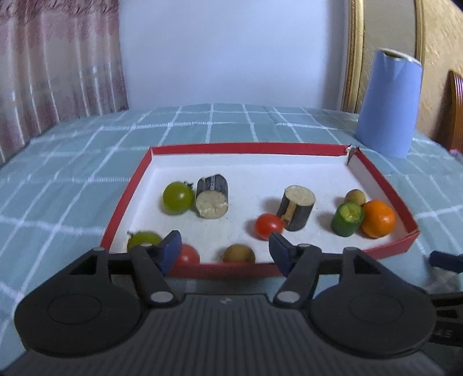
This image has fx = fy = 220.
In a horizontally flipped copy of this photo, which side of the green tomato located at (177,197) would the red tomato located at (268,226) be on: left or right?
left
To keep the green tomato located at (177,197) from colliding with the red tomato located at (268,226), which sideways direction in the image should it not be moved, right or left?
right
